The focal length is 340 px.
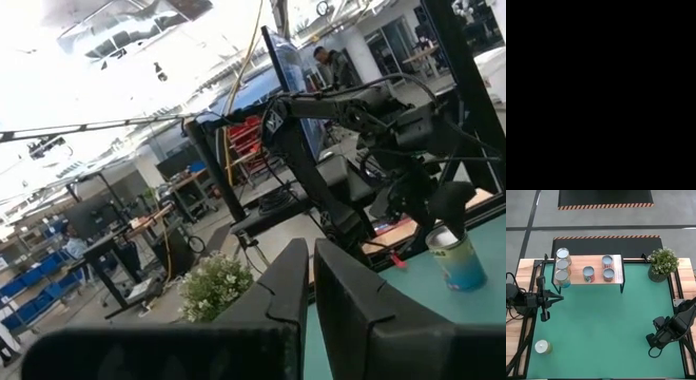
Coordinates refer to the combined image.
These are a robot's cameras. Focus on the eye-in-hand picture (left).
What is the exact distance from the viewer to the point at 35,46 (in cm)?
396.9

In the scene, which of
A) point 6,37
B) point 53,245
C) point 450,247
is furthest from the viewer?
point 53,245

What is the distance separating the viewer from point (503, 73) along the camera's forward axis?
3.97 metres

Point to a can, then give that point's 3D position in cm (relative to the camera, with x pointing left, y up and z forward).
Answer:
[455, 259], at (-33.8, -11.5, 53.9)

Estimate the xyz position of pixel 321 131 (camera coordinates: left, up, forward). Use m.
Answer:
(-0.281, 0.235, 1.360)

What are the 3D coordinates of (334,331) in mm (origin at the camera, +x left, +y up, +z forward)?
(-19, -33, 78)

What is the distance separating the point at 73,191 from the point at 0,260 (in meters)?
1.35

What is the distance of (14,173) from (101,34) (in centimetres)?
246.0

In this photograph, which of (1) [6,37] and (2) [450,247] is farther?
(1) [6,37]

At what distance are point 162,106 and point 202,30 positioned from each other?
1.23 meters

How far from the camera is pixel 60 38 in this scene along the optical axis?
406.9 cm

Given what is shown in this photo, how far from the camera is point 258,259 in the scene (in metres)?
1.31

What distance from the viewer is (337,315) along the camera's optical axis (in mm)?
76

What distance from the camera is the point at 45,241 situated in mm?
5367

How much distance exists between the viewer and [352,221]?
728 mm

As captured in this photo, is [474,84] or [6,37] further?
[6,37]

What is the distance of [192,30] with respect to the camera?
4909mm

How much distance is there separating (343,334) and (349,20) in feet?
18.33
